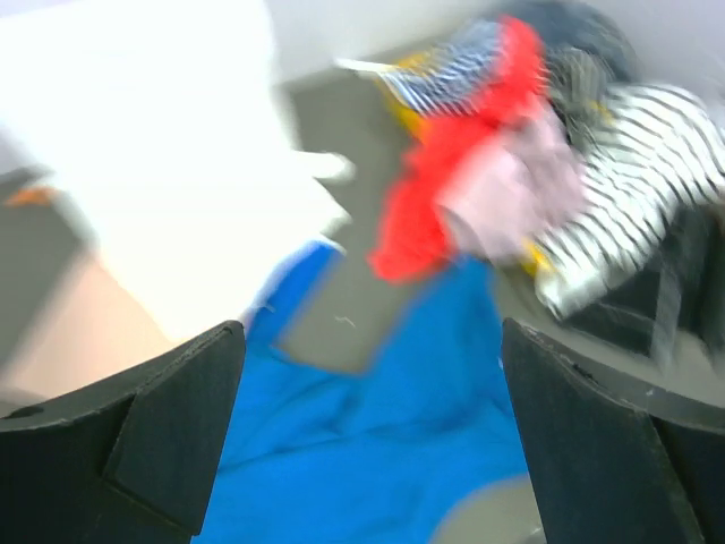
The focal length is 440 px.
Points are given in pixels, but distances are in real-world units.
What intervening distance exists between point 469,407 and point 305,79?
555mm

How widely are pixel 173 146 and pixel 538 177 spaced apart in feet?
1.39

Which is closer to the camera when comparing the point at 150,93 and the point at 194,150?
the point at 150,93

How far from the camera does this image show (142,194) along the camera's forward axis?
494mm

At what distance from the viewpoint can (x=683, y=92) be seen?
22.23 inches

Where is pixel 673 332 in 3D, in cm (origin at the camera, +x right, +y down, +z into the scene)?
(17.5, 3.4, 25.1)

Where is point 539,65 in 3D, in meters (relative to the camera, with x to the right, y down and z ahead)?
(0.212, -0.256, 0.543)

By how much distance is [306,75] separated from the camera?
70.5 cm

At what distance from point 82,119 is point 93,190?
0.07m

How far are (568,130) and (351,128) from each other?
12.31 inches

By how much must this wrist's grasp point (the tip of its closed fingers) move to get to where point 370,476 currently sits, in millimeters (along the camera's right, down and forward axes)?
(2, 195, 314)

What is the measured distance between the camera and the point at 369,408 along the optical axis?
0.48m

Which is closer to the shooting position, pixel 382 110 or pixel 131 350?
pixel 131 350

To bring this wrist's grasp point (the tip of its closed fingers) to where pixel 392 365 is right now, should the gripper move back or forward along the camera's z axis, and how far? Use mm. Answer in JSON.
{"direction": "forward", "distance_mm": 360}

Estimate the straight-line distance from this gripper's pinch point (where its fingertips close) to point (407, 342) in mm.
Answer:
382

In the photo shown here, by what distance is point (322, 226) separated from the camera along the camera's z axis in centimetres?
59.0

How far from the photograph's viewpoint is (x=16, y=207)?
1.996 ft

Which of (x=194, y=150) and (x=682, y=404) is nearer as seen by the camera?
(x=682, y=404)

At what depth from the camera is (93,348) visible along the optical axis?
50.8 cm

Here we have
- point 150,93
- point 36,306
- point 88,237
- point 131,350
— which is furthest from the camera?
point 88,237

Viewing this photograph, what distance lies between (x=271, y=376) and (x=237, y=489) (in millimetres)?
117

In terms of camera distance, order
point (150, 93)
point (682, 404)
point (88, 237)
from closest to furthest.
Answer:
point (682, 404), point (150, 93), point (88, 237)

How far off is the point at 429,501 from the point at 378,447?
7.6 centimetres

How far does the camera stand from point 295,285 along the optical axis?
563 millimetres

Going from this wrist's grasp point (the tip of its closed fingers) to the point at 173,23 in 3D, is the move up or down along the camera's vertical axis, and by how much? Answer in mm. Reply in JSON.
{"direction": "up", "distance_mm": 244}

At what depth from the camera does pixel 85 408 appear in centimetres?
7.6

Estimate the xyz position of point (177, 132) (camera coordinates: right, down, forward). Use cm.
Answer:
(-21.1, -15.5, 48.6)
